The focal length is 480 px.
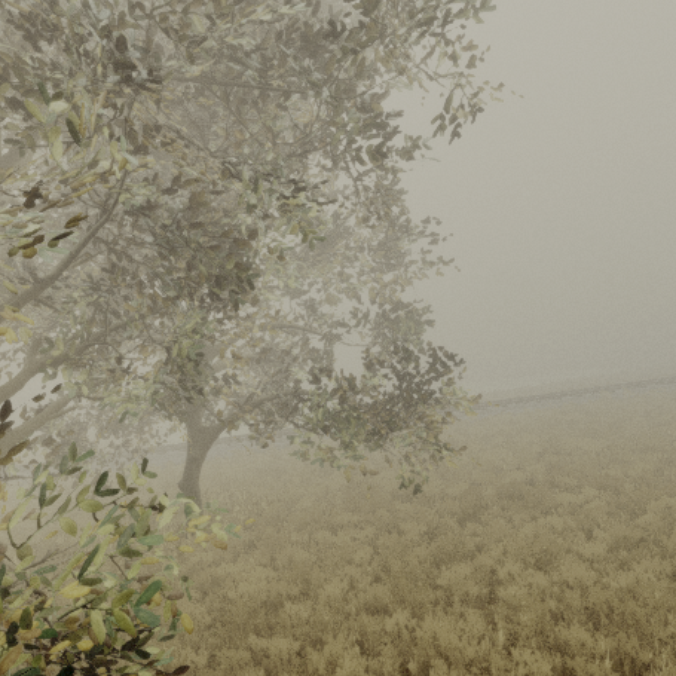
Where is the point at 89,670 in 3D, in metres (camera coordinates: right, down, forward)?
(-2.16, 2.84, 4.19)

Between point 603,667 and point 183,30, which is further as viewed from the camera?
point 603,667

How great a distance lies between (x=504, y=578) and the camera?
810 cm

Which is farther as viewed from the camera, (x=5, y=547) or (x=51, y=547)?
(x=51, y=547)

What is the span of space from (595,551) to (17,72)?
1041 cm

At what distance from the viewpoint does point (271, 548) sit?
10.7 metres

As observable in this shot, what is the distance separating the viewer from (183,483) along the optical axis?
37.9 ft

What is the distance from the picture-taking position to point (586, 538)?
9.66 meters

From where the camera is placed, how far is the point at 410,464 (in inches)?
442

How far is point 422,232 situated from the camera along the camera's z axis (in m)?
11.6

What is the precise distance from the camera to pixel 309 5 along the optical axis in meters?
5.47

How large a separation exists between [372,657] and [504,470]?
9298mm

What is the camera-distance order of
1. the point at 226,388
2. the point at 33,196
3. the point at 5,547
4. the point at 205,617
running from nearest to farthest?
the point at 33,196 → the point at 5,547 → the point at 205,617 → the point at 226,388

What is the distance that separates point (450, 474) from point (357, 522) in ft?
14.8

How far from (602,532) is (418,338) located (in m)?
5.76

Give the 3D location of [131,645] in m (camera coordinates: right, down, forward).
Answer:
(-1.75, 2.55, 4.08)

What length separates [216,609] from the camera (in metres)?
8.33

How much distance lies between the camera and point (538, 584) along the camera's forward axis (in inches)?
316

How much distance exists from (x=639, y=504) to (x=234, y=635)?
8591 mm

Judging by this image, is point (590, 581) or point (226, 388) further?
point (226, 388)

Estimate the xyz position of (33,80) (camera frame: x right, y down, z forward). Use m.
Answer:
(-3.00, -2.53, 4.23)

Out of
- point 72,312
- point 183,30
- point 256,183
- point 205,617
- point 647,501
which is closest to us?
point 183,30

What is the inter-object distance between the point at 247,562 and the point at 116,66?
30.8 ft
